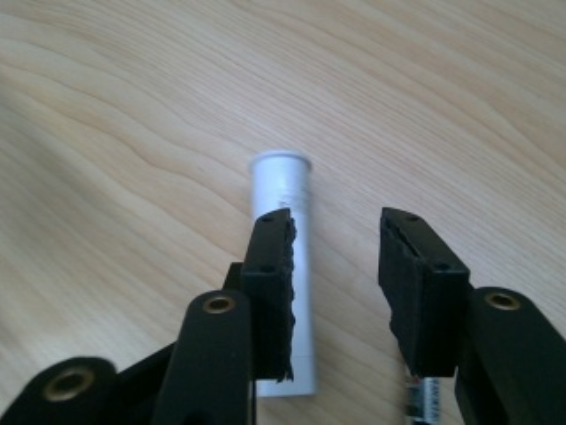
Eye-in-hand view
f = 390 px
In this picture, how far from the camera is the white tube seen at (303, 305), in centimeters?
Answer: 13.4 centimeters
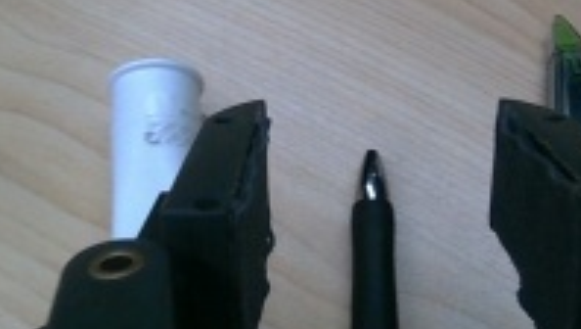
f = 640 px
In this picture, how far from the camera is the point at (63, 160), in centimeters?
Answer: 19.0 centimeters
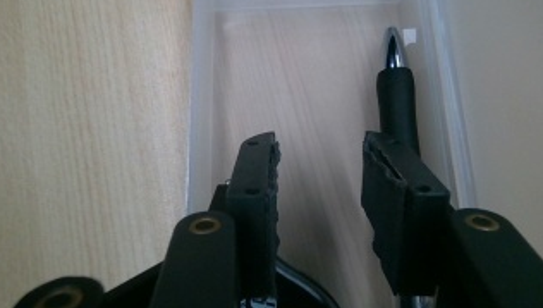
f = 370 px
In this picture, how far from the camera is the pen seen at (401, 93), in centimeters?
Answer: 11.4 centimeters
